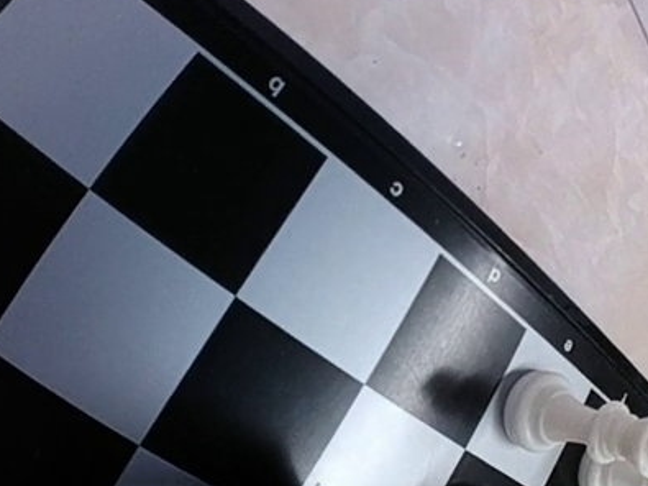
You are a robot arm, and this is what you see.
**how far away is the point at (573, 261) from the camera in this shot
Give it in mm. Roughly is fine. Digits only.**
162

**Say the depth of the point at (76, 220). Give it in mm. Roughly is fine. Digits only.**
90

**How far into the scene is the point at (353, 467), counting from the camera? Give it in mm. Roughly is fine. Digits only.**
110

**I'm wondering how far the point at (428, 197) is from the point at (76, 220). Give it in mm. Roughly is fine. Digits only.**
70

